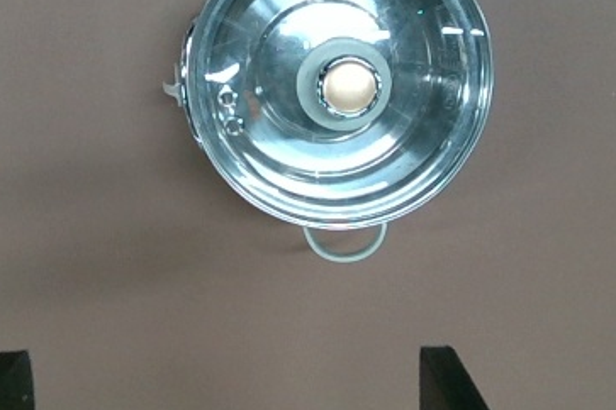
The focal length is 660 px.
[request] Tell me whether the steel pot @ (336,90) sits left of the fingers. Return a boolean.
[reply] false
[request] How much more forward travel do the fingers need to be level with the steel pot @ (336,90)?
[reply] The steel pot @ (336,90) lies ahead of the gripper tips, along the gripper axis, by 310 mm.
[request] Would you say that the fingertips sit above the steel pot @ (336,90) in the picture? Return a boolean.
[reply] False.
